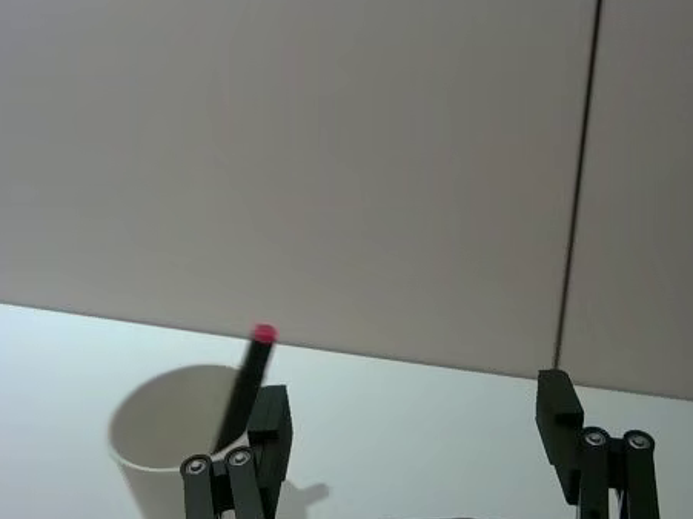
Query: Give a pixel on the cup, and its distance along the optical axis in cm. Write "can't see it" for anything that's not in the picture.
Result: (155,450), 39 centimeters
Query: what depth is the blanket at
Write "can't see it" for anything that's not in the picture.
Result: can't see it
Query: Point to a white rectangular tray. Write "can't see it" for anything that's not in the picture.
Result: can't see it
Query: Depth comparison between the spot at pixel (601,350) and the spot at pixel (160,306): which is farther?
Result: The spot at pixel (160,306).
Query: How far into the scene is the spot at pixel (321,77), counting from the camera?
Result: Roughly 49 centimeters.
